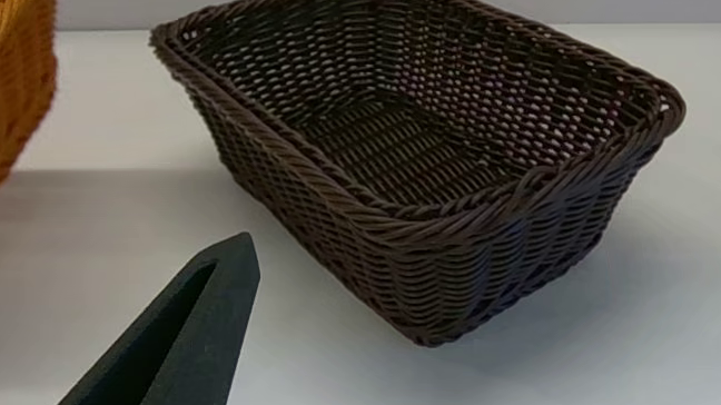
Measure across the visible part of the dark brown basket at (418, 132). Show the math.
Actual span ≈ 19.6 cm
Edges: (288, 230), (496, 7)
Span in pixels = √((496 - 288)² + (230 - 7)²) = 305 px
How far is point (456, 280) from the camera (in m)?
0.343
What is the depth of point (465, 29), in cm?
48.6
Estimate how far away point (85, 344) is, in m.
0.395
